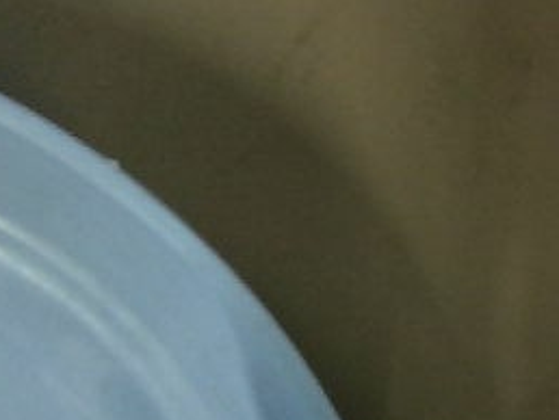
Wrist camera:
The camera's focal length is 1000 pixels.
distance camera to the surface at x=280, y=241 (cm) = 15.0
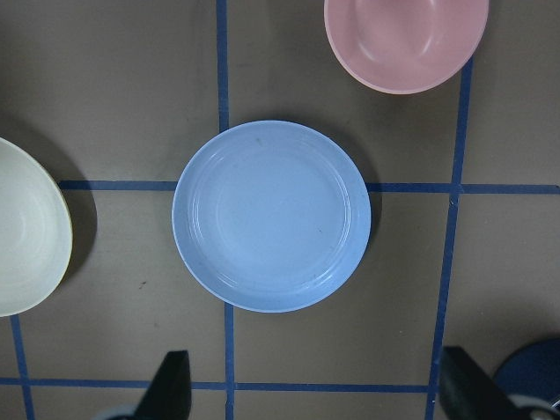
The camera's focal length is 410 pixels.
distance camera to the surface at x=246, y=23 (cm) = 39.1
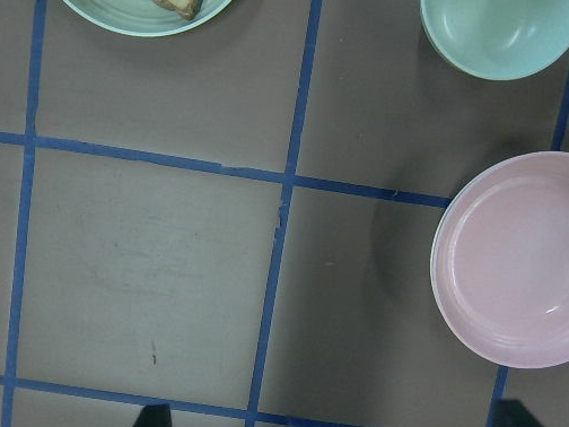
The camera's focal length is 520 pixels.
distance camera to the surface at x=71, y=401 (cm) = 52.1
